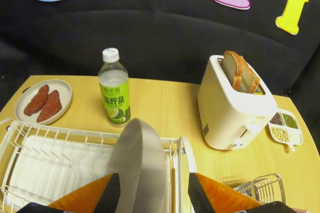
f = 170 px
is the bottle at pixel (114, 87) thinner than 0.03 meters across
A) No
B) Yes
A
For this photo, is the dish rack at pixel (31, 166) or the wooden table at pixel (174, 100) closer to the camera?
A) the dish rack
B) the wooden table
A
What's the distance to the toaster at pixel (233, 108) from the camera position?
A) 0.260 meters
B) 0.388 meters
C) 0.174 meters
A
